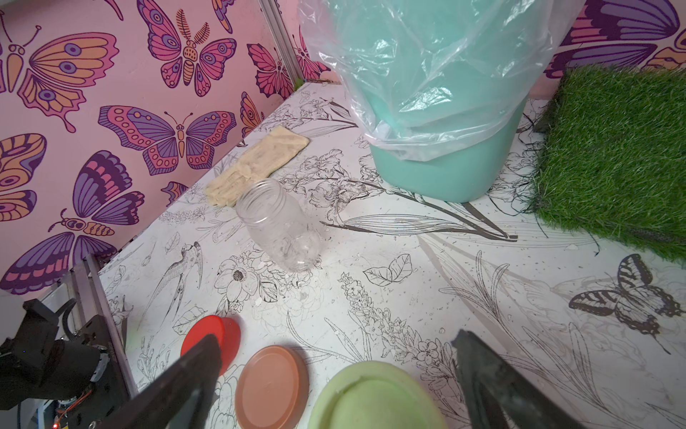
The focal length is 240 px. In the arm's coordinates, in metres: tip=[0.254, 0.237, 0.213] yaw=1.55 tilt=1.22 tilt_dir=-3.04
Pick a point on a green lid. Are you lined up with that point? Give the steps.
Green lid: pixel (372, 395)
Where the gripper would land if it went straight down: (374, 381)
Gap right in the picture ≈ -0.003 m
Gap up in the picture ≈ -0.006 m
Picture right, in the arm's axes = (cos(yaw), sin(yaw)) = (cos(1.55), sin(1.55)) = (0.021, 1.000)
Picture up, in the arm's axes = (-sin(yaw), cos(yaw)) = (-1.000, 0.021)
Move = gap right × picture right + gap up × picture up = -0.003 × (0.021, 1.000) + (-0.006) × (-1.000, 0.021) = (0.006, -0.003) m
Goal = tip + move = (0.254, 0.237) + (0.006, -0.003) = (0.260, 0.234) m
Length of the move = √(0.006² + (-0.003)²) = 0.007 m
Lined up (within 0.02 m)? 0.007 < 0.02, so yes
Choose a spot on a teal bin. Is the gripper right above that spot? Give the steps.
Teal bin: pixel (456, 177)
Where the gripper would land if it went straight down: (374, 381)
Gap right in the picture ≈ 0.112 m
Gap up in the picture ≈ 0.209 m
Picture right, in the arm's axes = (cos(yaw), sin(yaw)) = (cos(1.55), sin(1.55)) = (0.021, 1.000)
Picture up, in the arm's axes = (-sin(yaw), cos(yaw)) = (-1.000, 0.021)
Move = gap right × picture right + gap up × picture up = 0.112 × (0.021, 1.000) + 0.209 × (-1.000, 0.021) = (-0.207, 0.116) m
Goal = tip + move = (0.254, 0.237) + (-0.207, 0.116) = (0.047, 0.353) m
Length of the move = √((-0.207)² + 0.116²) = 0.237 m
Lined up (within 0.02 m)? 0.237 ≥ 0.02, so no
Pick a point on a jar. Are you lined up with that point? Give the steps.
Jar: pixel (282, 230)
Where the gripper would land if it went straight down: (374, 381)
Gap right in the picture ≈ -0.106 m
Gap up in the picture ≈ 0.155 m
Picture right, in the arm's axes = (cos(yaw), sin(yaw)) = (cos(1.55), sin(1.55)) = (0.021, 1.000)
Picture up, in the arm's axes = (-sin(yaw), cos(yaw)) = (-1.000, 0.021)
Move = gap right × picture right + gap up × picture up = -0.106 × (0.021, 1.000) + 0.155 × (-1.000, 0.021) = (-0.157, -0.103) m
Goal = tip + move = (0.254, 0.237) + (-0.157, -0.103) = (0.097, 0.134) m
Length of the move = √((-0.157)² + (-0.103)²) = 0.188 m
Lined up (within 0.02 m)? 0.188 ≥ 0.02, so no
